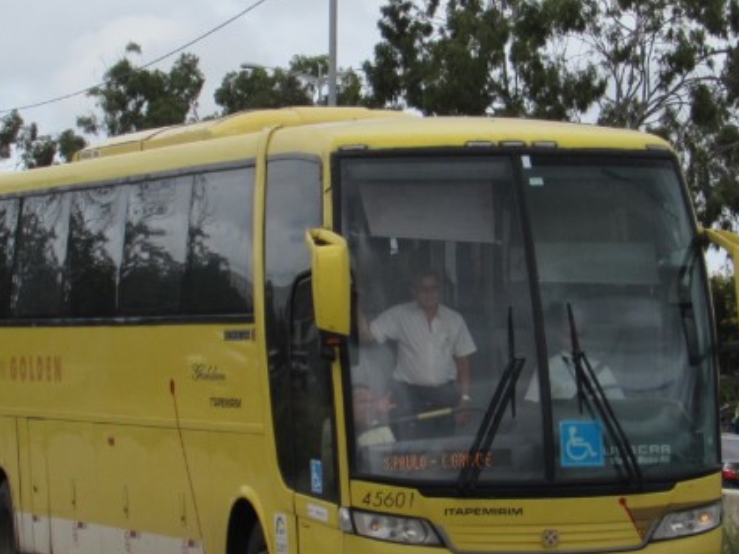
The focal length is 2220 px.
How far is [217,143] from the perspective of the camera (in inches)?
591

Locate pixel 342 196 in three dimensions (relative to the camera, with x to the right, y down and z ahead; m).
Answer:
(-0.16, -0.47, 12.87)

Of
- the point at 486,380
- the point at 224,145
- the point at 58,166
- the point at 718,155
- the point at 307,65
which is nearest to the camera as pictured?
the point at 486,380

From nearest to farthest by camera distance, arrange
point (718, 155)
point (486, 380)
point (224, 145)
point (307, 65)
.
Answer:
point (486, 380)
point (224, 145)
point (718, 155)
point (307, 65)

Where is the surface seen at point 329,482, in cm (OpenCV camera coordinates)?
(-22, 117, 1261)

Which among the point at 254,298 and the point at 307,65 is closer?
the point at 254,298

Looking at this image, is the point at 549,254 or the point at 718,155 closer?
the point at 549,254

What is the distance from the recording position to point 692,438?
42.0ft

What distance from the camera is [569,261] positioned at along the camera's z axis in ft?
42.1

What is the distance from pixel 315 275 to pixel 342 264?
0.50 feet

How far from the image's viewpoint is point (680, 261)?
43.2 ft

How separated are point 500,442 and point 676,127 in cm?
4465

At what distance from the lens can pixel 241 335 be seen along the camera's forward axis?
13987mm

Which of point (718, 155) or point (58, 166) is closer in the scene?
point (58, 166)

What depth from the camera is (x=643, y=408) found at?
12.7m

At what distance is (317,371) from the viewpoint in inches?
506

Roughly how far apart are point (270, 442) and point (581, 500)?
6.91ft

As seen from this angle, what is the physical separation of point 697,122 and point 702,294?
4355 cm

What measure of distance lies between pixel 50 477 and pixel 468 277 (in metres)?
5.96

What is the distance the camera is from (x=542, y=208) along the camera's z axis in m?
12.9

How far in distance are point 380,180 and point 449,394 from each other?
137 cm

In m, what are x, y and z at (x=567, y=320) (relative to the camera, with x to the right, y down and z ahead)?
(1.12, 0.25, 12.63)

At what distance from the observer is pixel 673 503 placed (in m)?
12.6
